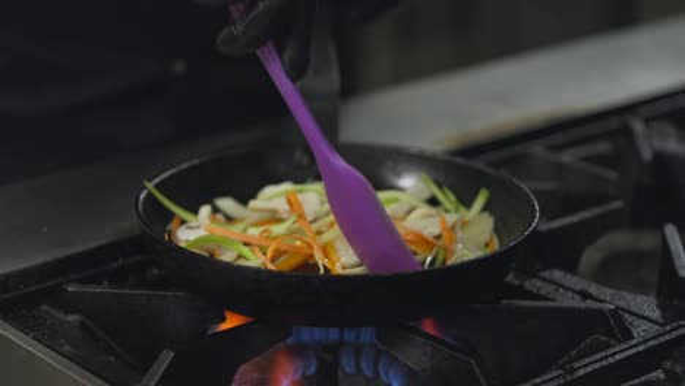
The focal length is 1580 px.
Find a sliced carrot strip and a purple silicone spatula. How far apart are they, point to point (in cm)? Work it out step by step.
Sliced carrot strip: pixel (253, 239), depth ≈ 106.8 cm
Purple silicone spatula: pixel (343, 184), depth ≈ 105.6 cm
Offset across the image ≈ 7.1 cm
Depth offset = 106.8 − 105.6 = 1.2 cm
Total distance = √(offset across the image² + depth offset²) = √(7.1² + 1.2²) = 7.2 cm
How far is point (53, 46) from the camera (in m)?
1.389
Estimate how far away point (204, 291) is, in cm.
98.3
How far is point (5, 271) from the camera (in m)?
1.057
